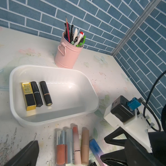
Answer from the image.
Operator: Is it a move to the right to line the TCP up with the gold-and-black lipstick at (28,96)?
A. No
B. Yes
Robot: A
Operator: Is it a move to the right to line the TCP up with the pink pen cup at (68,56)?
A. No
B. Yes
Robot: A
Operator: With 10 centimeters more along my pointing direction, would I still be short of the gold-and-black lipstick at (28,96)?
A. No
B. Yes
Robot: B
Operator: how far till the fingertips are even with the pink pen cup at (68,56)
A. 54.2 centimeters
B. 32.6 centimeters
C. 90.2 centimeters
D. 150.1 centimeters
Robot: B
